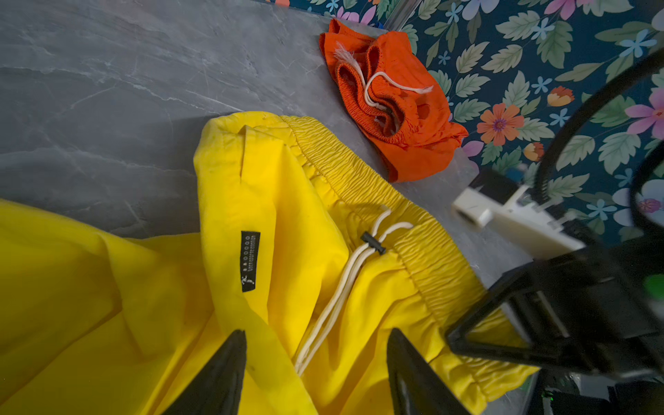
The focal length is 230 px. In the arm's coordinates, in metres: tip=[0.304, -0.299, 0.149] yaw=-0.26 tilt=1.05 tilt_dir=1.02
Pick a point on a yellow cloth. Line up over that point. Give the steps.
Yellow cloth: at (118, 312)
Where the gripper would land: (275, 347)
Gap right in the image ≈ -0.092 m
Gap up in the image ≈ 0.021 m
Image right, in the arm's axes = (cos(yaw), sin(yaw)) = (cos(-0.26), sin(-0.26)) = (0.966, -0.257)
Image up, in the arm's axes = (-sin(yaw), cos(yaw)) = (0.257, 0.966)
Move = gap right * image right + gap up * image up = -0.092 * (0.966, -0.257) + 0.021 * (0.257, 0.966) = (-0.083, 0.044) m
Target = tip + move = (0.304, -0.299) + (-0.083, 0.044) = (0.221, -0.255) m
Length of the move = sqrt((-0.083)^2 + 0.044^2) = 0.094 m
Lined up before the move (within 0.02 m)? 0.094 >= 0.02, so no
